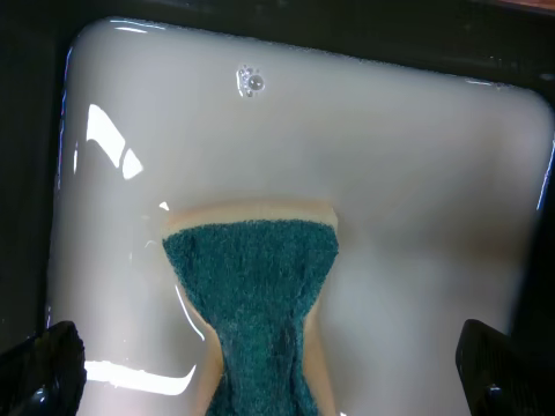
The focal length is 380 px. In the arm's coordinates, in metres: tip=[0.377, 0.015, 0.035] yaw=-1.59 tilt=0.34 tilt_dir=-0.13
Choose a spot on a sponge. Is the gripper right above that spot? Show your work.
Sponge: pixel (251, 250)
Going straight down, the gripper lands at: (266, 318)
Offset right in the picture ≈ -0.004 m
Offset up in the picture ≈ 0.020 m
Picture right, in the arm's axes = (cos(yaw), sin(yaw)) = (cos(-1.59), sin(-1.59)) = (-0.019, -1.000)
Picture up, in the arm's axes = (-sin(yaw), cos(yaw)) = (1.000, -0.019)
Move = offset right * picture right + offset up * picture up = -0.004 * (-0.019, -1.000) + 0.020 * (1.000, -0.019) = (0.020, 0.004) m
Target = tip + move = (0.377, 0.015) + (0.020, 0.004) = (0.397, 0.019) m
Length of the move = sqrt(0.020^2 + 0.004^2) = 0.02040 m
Lined up (within 0.02 m)? 0.02040 >= 0.02, so no
